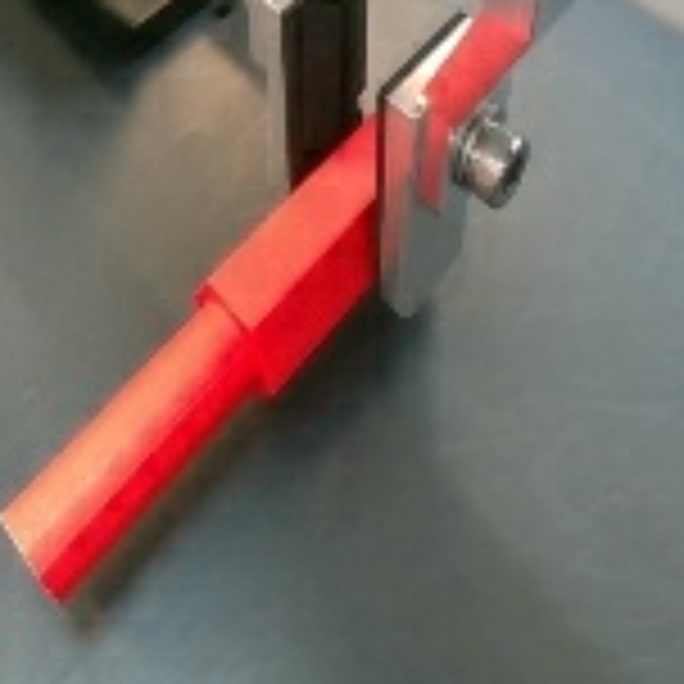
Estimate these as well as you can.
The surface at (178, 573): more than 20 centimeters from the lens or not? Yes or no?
No
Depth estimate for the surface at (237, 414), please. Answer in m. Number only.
0.146
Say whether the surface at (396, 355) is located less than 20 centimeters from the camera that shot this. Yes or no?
Yes
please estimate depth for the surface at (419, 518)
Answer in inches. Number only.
5.5
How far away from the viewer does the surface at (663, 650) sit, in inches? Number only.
5.1
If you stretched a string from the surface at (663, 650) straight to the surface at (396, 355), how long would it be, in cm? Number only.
6.7
